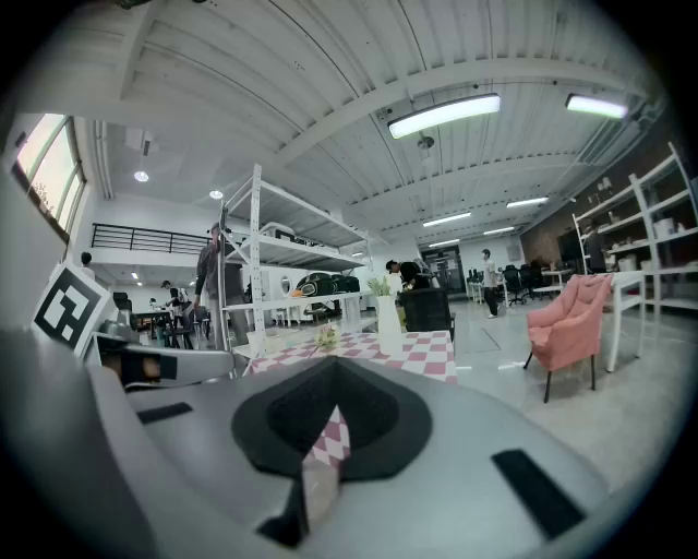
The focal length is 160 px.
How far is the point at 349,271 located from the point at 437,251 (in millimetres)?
4051

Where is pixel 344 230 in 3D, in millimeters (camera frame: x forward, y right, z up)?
(2123, 50, 627)

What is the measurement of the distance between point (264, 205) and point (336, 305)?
464.2cm

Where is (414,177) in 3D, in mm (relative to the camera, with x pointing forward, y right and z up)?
(2554, 1349, 1824)

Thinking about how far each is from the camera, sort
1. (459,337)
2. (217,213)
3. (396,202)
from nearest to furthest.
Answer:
1. (459,337)
2. (217,213)
3. (396,202)

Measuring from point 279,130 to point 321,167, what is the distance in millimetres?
852

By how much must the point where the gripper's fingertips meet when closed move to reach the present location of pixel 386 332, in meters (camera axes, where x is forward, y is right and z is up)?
(0.514, 0.190, -0.161)

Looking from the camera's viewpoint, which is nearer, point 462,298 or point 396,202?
point 396,202

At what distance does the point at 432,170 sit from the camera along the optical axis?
2341 mm

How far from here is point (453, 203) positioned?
3.472 m

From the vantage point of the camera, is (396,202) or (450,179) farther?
(396,202)

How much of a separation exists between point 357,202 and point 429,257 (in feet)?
11.772

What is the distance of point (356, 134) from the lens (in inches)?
64.94

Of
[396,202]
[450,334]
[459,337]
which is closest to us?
[450,334]

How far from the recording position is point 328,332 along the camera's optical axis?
0.842 meters

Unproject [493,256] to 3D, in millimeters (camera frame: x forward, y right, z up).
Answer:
(4328, 5139, 751)

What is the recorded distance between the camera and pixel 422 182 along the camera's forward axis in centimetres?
262.7

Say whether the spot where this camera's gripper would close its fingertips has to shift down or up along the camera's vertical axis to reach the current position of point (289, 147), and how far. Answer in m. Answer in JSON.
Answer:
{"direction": "up", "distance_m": 1.634}

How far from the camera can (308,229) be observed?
195.8cm

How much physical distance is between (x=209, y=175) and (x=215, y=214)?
1265mm

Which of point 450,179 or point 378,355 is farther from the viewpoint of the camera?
point 450,179

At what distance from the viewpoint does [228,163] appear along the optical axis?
5.553 feet

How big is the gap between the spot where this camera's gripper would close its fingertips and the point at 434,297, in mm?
1656

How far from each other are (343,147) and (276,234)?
62.70 inches

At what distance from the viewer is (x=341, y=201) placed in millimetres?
3121

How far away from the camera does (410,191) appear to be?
2795mm

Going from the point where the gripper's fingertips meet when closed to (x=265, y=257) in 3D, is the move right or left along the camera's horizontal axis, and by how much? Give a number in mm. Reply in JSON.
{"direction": "left", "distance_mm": 665}
